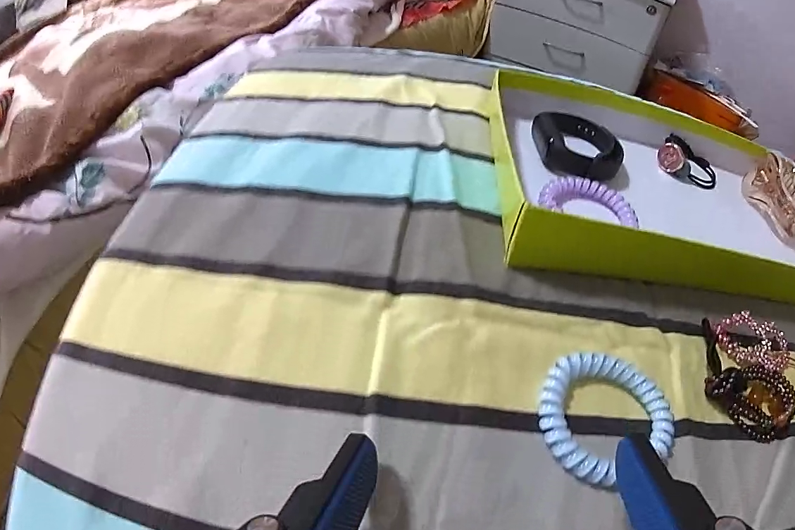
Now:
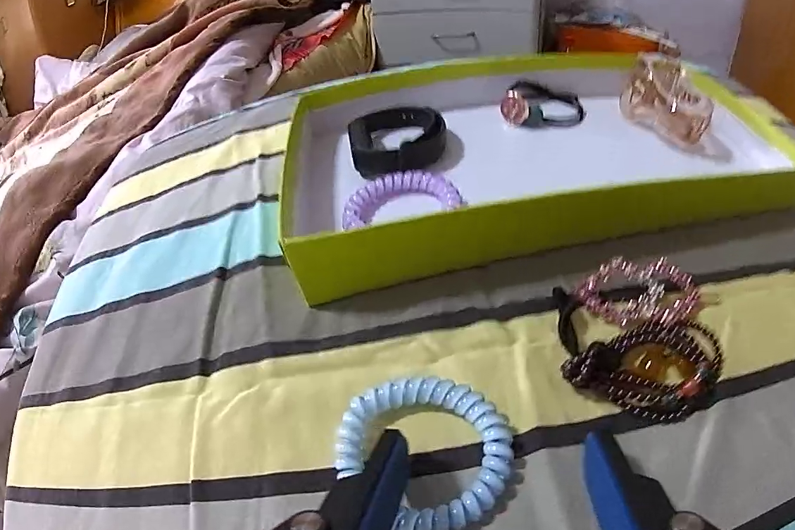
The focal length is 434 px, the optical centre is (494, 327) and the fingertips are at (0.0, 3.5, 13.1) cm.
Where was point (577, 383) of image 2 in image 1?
[715, 394]
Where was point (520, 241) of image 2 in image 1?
[677, 273]
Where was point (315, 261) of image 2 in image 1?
[536, 230]
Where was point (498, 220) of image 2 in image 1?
[670, 251]
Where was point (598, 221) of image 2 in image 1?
[727, 277]
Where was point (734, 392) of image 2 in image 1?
out of view
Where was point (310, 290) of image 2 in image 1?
[516, 252]
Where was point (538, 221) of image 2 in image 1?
[691, 261]
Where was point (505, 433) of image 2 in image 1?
[670, 417]
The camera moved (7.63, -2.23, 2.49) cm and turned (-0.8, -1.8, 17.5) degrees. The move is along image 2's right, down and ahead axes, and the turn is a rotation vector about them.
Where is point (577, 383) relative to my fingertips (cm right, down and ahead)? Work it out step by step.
In image 1: (715, 394)
Lens distortion: too large to triangulate
Depth by eye ≈ 13.6 cm
Right of the camera = (x − centre x) × depth / focal length = (577 − 494) × 13.6 / 434 = 2.6 cm
Down from the camera = (y − centre y) × depth / focal length = (383 − 327) × 13.6 / 434 = 1.8 cm
From the fingertips = (right, down, depth) − fingertips = (2.6, 1.8, 13.6) − (0.0, 3.5, 13.1) = (2.6, -1.7, 0.5) cm
Between the fingers? maybe
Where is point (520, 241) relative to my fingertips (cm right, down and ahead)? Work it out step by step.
In image 1: (677, 273)
Lens distortion: too large to triangulate
Depth by eye ≈ 16.8 cm
Right of the camera = (x − centre x) × depth / focal length = (520 − 494) × 16.8 / 434 = 1.0 cm
Down from the camera = (y − centre y) × depth / focal length = (241 − 327) × 16.8 / 434 = -3.3 cm
From the fingertips = (right, down, depth) − fingertips = (1.0, -3.3, 16.8) − (0.0, 3.5, 13.1) = (1.0, -6.8, 3.7) cm
Between the fingers? no
